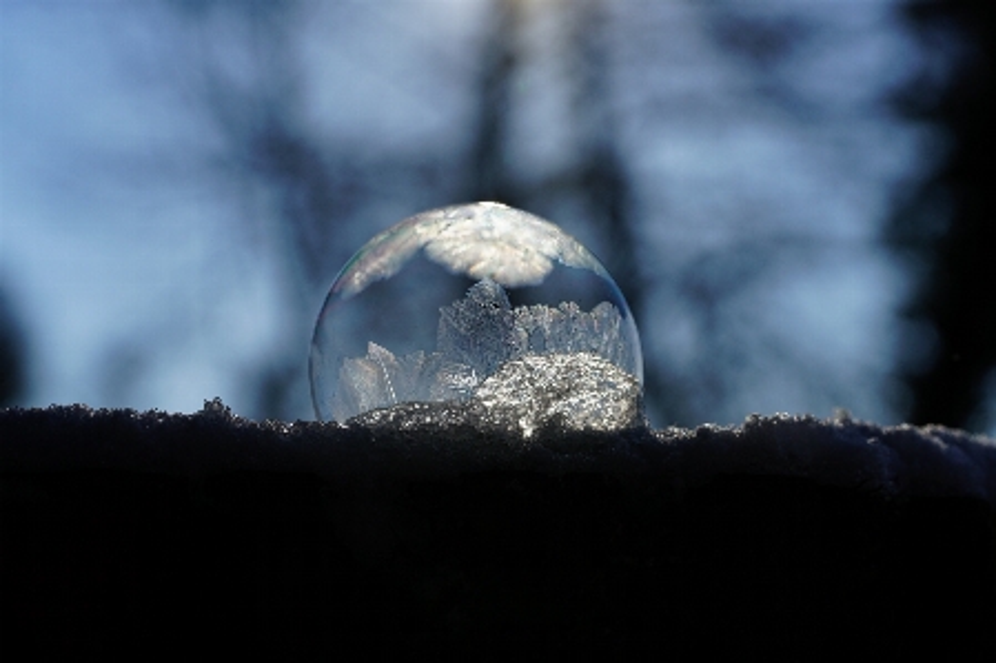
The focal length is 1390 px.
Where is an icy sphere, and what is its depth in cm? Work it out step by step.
Position in the image: (471, 322)
Opposite edges: (316, 327), (631, 318)
Apparent size = √((631 − 316)² + (327 − 318)²) = 315 px
True size ≈ 4.3 cm
Distance from the camera = focal length × true size ÷ apparent size = 1390 × 4.3 ÷ 315 = 19.0 cm
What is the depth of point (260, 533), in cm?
14.0
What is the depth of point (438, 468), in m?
0.142
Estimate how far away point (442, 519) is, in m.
0.142
